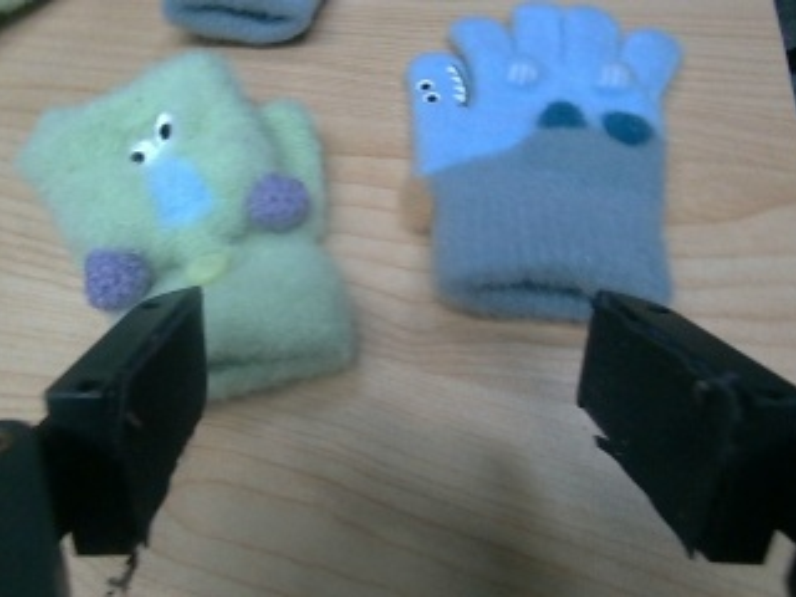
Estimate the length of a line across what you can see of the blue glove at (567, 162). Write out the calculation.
True span ≈ 7.0 cm
Opposite edges: (413, 156), (664, 167)
Span in pixels = sqrt((664 - 413)^2 + (167 - 156)^2) = 251 px
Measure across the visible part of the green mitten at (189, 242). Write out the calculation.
True span ≈ 7.0 cm
Opposite edges: (86, 288), (325, 182)
Span in pixels = sqrt((325 - 86)^2 + (288 - 182)^2) = 261 px
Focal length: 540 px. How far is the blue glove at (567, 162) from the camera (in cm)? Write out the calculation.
Depth = focal length * true span / span in pixels = 540 * 7.0 / 251 = 15.1 cm
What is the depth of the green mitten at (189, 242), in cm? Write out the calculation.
Depth = focal length * true span / span in pixels = 540 * 7.0 / 261 = 14.5 cm
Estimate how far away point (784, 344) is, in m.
0.13
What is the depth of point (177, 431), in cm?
8.4
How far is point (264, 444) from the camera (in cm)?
12.9
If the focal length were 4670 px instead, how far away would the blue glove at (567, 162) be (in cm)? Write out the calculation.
Depth = focal length * true span / span in pixels = 4670 * 7.0 / 251 = 130.2 cm
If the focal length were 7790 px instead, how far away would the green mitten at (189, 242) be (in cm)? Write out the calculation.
Depth = focal length * true span / span in pixels = 7790 * 7.0 / 261 = 208.9 cm
